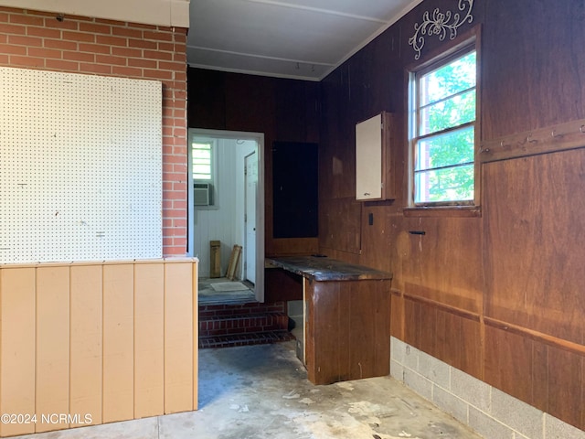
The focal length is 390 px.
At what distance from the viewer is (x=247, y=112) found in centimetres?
456

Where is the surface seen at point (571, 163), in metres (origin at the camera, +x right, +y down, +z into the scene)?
(1.32, -0.27, 1.84)

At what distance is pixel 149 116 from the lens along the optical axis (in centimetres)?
265

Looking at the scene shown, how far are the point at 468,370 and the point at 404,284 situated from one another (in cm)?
79

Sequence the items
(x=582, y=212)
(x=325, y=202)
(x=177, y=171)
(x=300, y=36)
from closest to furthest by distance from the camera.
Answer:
(x=582, y=212) → (x=177, y=171) → (x=300, y=36) → (x=325, y=202)

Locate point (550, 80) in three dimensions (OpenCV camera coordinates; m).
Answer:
(1.29, -0.69, 1.94)

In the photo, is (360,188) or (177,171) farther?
(360,188)

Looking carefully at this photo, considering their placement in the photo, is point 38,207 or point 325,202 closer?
point 38,207

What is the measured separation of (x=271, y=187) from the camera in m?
4.64

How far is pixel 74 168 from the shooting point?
2.53m

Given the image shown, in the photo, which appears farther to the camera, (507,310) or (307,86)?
(307,86)

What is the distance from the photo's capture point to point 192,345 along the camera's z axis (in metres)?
2.63

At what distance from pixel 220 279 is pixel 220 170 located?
187 centimetres

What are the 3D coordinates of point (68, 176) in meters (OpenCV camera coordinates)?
(-1.45, -0.27, 2.52)

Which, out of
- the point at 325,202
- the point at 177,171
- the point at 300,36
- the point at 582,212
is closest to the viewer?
the point at 582,212

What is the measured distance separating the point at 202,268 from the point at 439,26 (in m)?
5.16

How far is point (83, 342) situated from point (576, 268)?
2.77 m

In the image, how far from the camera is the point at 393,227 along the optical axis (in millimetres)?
3246

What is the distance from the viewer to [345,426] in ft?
7.99

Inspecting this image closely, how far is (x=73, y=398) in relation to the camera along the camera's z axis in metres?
2.43

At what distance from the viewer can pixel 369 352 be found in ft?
10.5

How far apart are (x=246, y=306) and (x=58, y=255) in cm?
240

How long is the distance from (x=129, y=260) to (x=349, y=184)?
2.30 m
